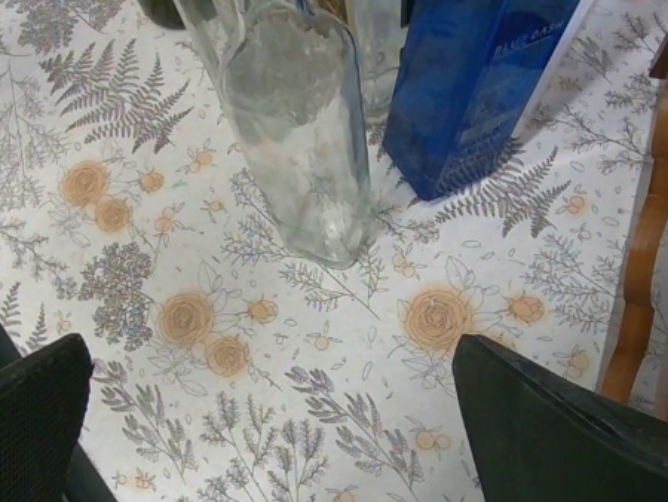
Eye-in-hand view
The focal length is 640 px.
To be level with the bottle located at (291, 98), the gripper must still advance 6.2 in.
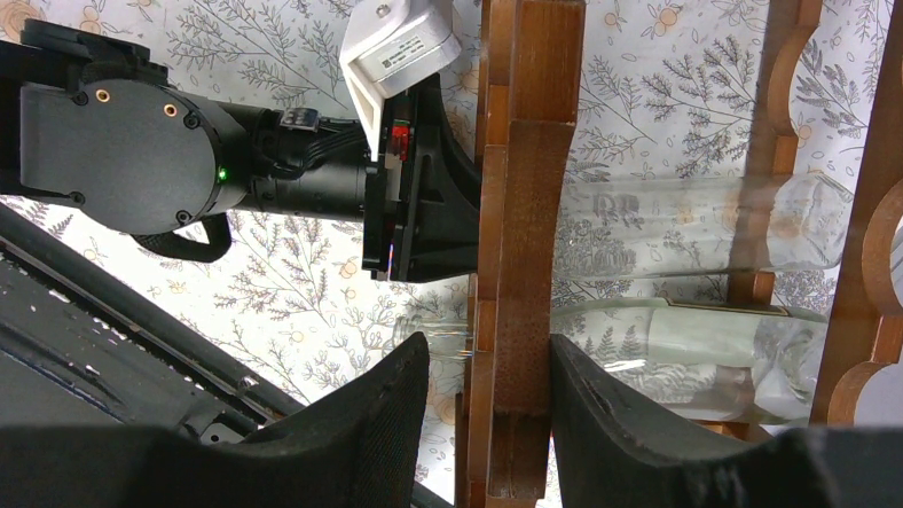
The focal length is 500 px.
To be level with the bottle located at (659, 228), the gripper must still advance 7.9 in.
